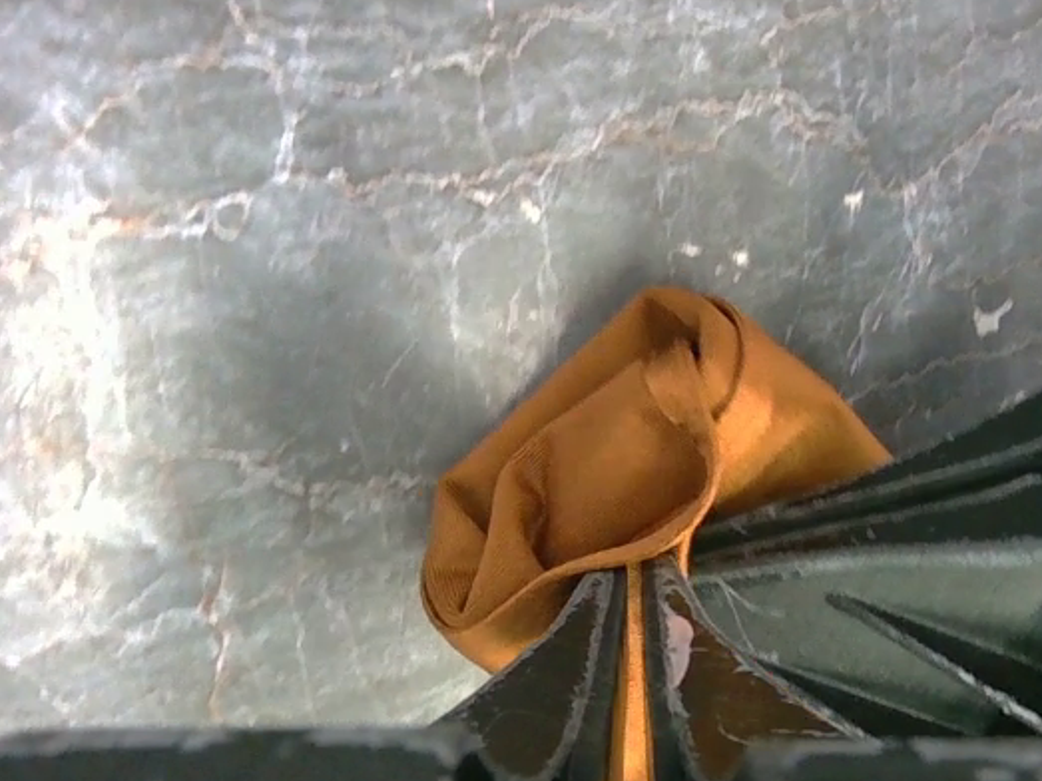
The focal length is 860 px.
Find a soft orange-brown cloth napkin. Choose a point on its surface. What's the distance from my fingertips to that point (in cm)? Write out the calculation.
Where the fingertips would meet: at (632, 575), depth ≈ 14.9 cm
Soft orange-brown cloth napkin: at (680, 425), depth ≈ 14.0 cm
Ahead = object depth − fingertip depth = 14.0 − 14.9 = -0.9 cm
Right of the fingertips ≈ 0.8 cm
Down from the fingertips ≈ -2.5 cm
Straight-line distance = √(ahead² + right² + down²) = √((-0.9)² + 0.8² + (-2.5)²) = 2.8 cm
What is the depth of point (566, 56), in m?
0.137
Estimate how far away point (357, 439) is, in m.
0.143
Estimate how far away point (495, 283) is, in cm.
14.3
